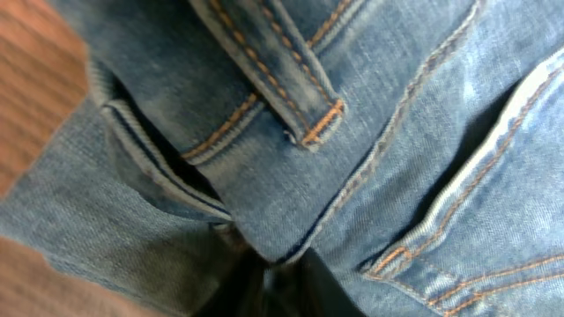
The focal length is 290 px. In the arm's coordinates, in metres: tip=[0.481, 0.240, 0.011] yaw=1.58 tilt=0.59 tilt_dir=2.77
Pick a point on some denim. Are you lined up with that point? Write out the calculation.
Denim: pixel (336, 127)
Where the gripper would land: (279, 260)
Error right in the image ≈ 0.014 m
Error up in the image ≈ 0.043 m
Image right, in the arm's axes = (cos(yaw), sin(yaw)) = (cos(1.58), sin(1.58)) = (-0.009, 1.000)
Image up, in the arm's axes = (-sin(yaw), cos(yaw)) = (-1.000, -0.009)
Move = error right × image right + error up × image up = 0.014 × (-0.009, 1.000) + 0.043 × (-1.000, -0.009) = (-0.043, 0.014) m
Goal = tip + move = (0.481, 0.240) + (-0.043, 0.014) = (0.438, 0.254) m
Length of the move = √((-0.043)² + 0.014²) = 0.045 m
Lined up (within 0.02 m)? 0.045 ≥ 0.02, so no
